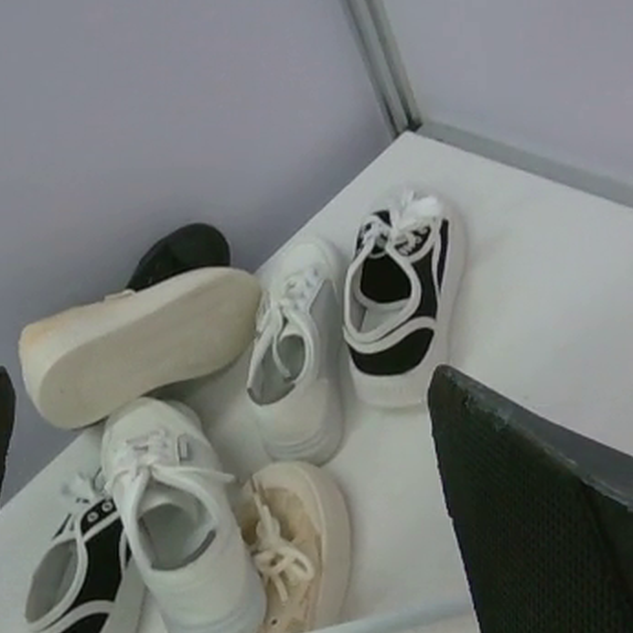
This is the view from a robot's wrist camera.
If the black shoe near (196, 247) and the beige shoe near (293, 514) were both pushed rightward across the camera's view, which of the black shoe near (196, 247) or the beige shoe near (293, 514) would be in the lead? -> The beige shoe
To touch the black shoe near (196, 247), would the camera have to travel farther than the white sneaker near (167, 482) is from it? -> Yes
To widen the gap between the beige shoe near (293, 514) and the white shoe near (94, 357) by nudging only the white shoe near (94, 357), which side of the white shoe near (94, 357) do you touch, left or right, in the camera's view? -> Right
If a robot used the white shoe near (94, 357)'s position as its estimate of where the black shoe near (196, 247) is, which way would that estimate be off in the image, left or right? -> Left
If the white sneaker and the black shoe near (196, 247) swapped places, would the white sneaker look bigger to the camera afterward? -> No
If the picture were mirrored top-to-bottom, would the black shoe near (196, 247) then sit nearer the bottom edge than the white sneaker? -> Yes
